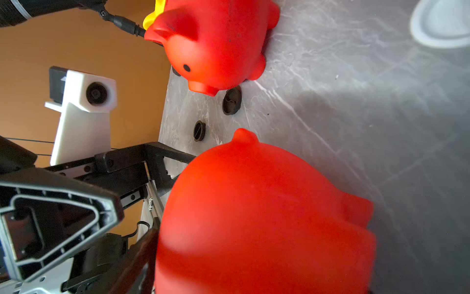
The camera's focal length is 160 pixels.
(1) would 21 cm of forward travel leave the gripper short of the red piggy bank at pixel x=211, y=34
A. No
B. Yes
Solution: A. No
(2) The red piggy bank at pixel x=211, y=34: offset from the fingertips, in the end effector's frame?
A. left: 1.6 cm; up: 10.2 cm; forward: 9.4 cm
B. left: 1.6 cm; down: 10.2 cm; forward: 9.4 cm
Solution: A. left: 1.6 cm; up: 10.2 cm; forward: 9.4 cm
